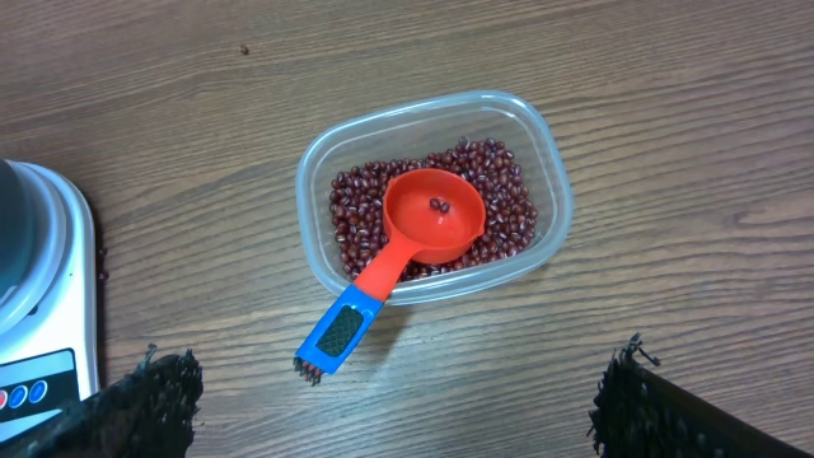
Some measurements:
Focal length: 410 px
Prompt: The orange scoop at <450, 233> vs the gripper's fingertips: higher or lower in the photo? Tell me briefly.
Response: In the photo, the orange scoop at <450, 233> appears higher than the gripper's fingertips.

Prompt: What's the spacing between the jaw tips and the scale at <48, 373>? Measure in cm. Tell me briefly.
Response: roughly 32.1 cm

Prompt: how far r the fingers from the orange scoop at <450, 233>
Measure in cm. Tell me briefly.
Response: Roughly 18.8 cm.

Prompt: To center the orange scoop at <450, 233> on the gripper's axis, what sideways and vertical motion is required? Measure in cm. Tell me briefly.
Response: Move 3.1 cm to the right and 4.8 cm down.

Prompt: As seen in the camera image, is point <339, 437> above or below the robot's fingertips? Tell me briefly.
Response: Point <339, 437> appears below the robot's fingertips in the camera image.

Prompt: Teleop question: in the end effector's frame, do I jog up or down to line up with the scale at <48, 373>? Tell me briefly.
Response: Move down.

